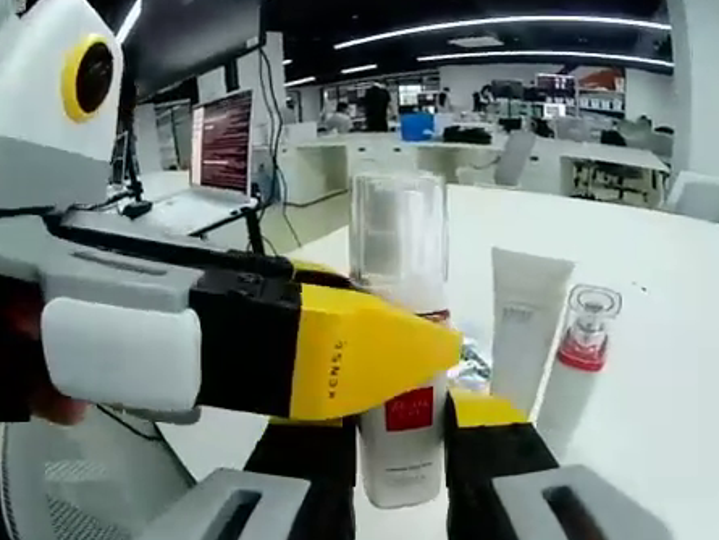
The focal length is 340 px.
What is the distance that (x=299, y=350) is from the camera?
0.208 feet

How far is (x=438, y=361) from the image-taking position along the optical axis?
0.279 feet

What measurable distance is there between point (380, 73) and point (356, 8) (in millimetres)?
1563

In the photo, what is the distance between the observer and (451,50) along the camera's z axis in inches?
187.60

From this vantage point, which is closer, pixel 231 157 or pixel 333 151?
pixel 231 157

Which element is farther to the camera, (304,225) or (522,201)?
(304,225)

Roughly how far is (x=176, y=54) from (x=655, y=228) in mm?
1306

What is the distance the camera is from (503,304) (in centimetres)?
24.0

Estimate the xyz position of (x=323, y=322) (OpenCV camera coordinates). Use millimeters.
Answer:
(-7, 10, 63)

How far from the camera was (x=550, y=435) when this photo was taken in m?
0.234

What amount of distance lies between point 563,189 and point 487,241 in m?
2.037

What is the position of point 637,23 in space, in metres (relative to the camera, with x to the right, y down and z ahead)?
(3.684, -3.332, 2.524)

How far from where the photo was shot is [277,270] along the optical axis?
0.392 ft

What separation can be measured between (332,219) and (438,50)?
380.6 cm

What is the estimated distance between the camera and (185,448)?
30.7 cm

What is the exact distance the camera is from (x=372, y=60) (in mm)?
5108

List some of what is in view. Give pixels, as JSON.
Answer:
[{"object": "red band", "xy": [582, 359]}]

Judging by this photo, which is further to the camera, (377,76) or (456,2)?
(377,76)
